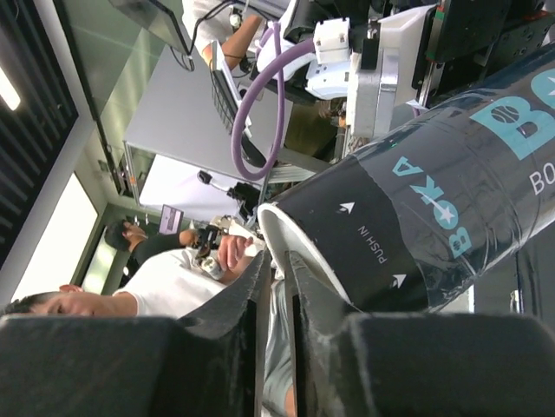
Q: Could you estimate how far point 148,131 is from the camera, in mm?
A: 2232 mm
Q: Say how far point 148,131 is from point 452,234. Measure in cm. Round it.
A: 237 cm
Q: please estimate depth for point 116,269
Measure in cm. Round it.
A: 535 cm
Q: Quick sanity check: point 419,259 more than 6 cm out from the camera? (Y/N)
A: Y
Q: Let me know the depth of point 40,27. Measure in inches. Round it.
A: 112 in
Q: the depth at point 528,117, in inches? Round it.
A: 5 in
